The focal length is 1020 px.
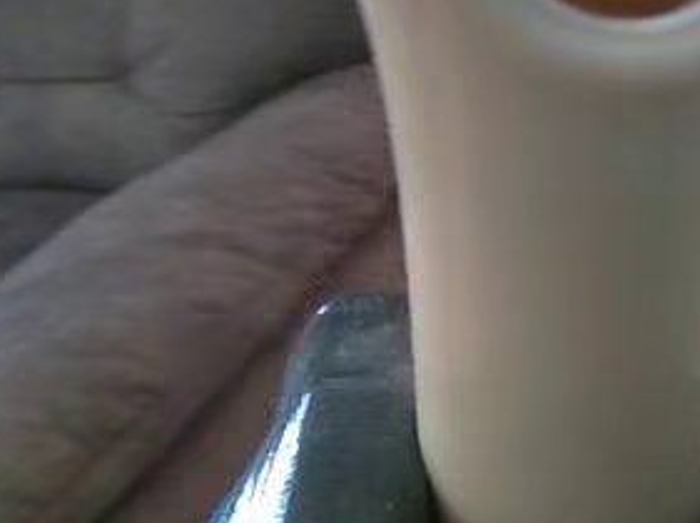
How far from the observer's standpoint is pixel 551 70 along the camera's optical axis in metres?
0.074

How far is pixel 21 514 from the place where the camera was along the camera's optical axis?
0.592 m

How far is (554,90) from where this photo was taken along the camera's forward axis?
0.075 meters

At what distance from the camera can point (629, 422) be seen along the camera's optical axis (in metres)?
0.059

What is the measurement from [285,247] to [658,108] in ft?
2.507

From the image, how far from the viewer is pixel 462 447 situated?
6.1 centimetres

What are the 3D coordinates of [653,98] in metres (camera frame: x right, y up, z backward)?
(0.023, 0.012, -0.074)

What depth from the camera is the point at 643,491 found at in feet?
0.197

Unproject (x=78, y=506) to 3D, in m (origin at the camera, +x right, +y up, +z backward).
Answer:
(-0.157, -0.144, -0.616)

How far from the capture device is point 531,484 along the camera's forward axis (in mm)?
60

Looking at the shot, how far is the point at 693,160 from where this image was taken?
0.077m

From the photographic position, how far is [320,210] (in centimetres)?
85.8

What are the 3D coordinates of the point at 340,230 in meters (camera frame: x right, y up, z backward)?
(-0.006, 0.026, -0.863)
